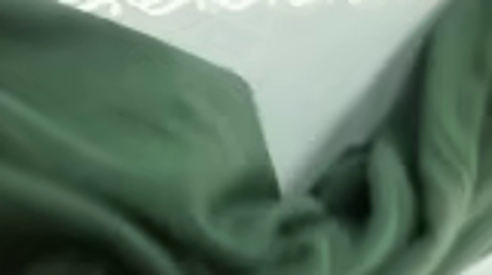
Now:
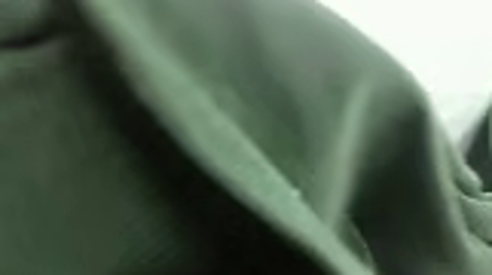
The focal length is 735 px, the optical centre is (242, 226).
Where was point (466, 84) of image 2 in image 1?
out of view
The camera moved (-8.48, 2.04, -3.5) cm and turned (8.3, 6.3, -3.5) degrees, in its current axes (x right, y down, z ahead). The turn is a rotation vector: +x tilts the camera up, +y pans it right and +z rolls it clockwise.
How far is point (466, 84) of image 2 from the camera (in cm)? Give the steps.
Same point in image 1: out of view, so can't triangulate
Estimated depth ≈ 35.6 cm
